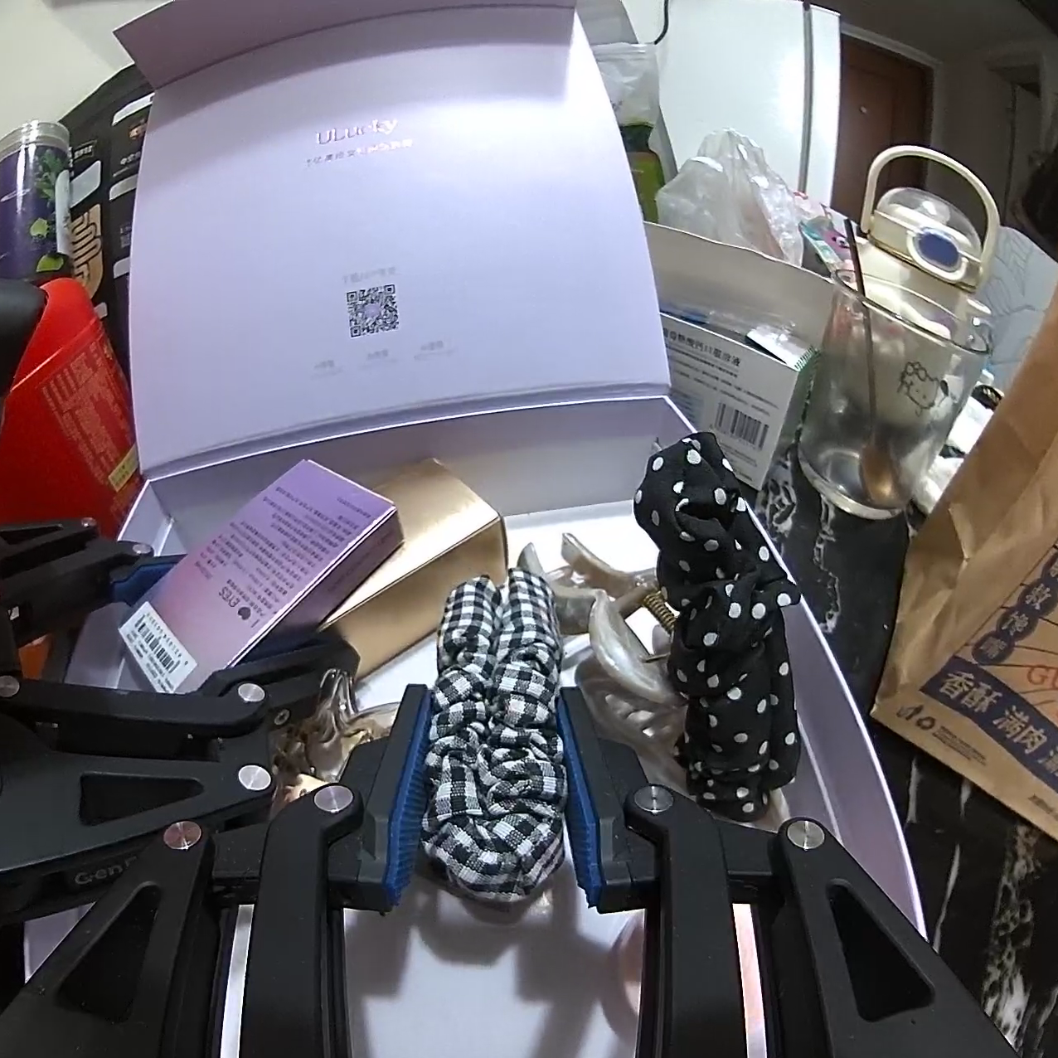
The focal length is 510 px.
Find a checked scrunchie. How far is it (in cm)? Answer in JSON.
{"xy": [496, 706], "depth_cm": 10.6}
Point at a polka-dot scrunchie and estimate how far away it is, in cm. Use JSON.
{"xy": [728, 623], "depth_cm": 9.0}
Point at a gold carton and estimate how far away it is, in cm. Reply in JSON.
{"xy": [438, 531], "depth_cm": 16.7}
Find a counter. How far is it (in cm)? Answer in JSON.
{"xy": [861, 565], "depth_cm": 19.6}
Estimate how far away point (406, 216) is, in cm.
16.1
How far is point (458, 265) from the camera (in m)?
0.168
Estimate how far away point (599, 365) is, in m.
0.181
